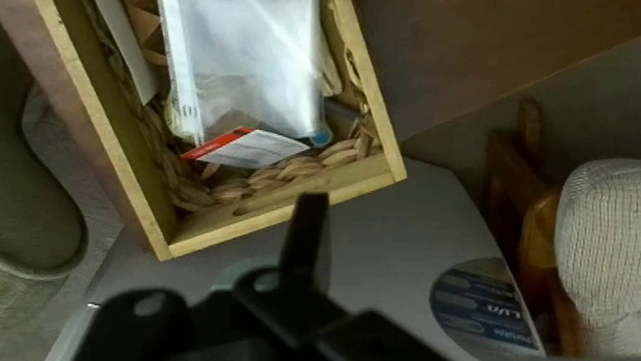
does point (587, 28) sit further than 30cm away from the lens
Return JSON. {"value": true}
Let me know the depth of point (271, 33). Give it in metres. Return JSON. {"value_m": 0.514}
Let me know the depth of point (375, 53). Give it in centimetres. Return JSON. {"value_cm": 56.4}
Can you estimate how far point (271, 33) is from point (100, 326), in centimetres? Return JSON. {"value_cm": 42.8}
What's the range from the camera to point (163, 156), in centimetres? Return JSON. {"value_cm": 53.2}
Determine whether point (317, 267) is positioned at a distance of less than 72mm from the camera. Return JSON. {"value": false}
